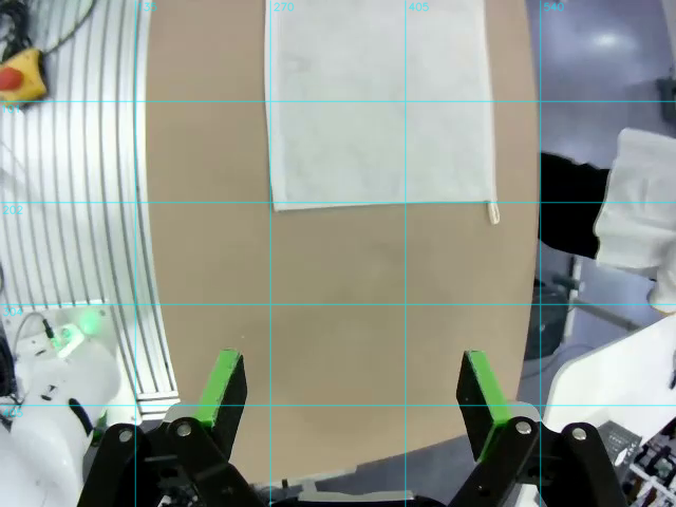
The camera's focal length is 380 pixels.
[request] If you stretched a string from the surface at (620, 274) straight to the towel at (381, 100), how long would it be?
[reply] 237.4 centimeters
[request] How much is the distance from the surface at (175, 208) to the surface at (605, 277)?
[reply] 241.7 centimeters
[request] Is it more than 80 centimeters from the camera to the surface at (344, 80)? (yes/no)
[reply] no
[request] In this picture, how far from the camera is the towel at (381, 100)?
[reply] 48.1 centimeters
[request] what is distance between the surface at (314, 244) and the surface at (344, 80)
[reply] 22.1 centimeters
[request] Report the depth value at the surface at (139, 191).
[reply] 54.4 centimeters
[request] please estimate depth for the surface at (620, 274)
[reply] 202.3 centimeters
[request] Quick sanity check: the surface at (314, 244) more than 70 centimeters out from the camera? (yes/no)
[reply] no
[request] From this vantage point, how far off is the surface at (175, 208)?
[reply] 43.8 centimeters
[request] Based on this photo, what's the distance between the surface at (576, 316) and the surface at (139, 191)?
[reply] 227.1 centimeters
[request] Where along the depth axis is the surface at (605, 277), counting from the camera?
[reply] 197.6 centimeters
